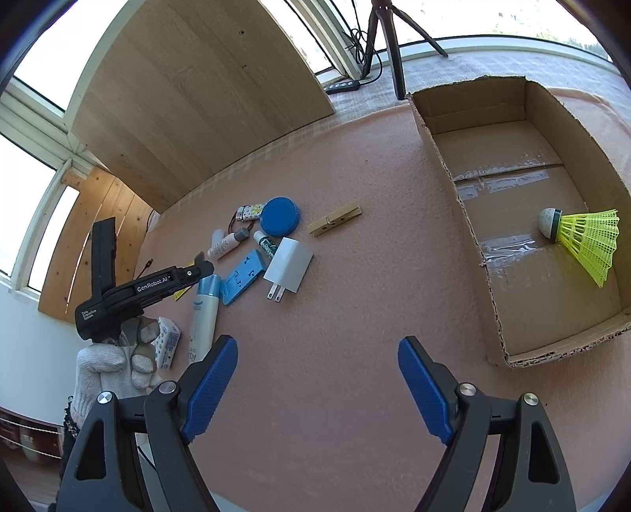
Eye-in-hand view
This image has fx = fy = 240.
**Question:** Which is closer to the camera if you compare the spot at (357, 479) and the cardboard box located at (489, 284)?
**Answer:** the cardboard box located at (489, 284)

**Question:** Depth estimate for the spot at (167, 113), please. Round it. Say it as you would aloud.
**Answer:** thirty-three centimetres

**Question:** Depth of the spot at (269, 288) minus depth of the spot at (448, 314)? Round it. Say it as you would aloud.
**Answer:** ten centimetres

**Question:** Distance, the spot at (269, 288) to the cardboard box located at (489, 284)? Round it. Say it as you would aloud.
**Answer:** twenty-two centimetres

